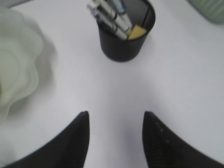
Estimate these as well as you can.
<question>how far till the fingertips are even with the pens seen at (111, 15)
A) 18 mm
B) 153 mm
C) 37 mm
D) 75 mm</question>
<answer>B</answer>
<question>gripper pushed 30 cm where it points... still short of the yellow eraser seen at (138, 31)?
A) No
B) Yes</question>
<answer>A</answer>
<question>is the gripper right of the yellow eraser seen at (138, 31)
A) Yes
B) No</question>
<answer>B</answer>
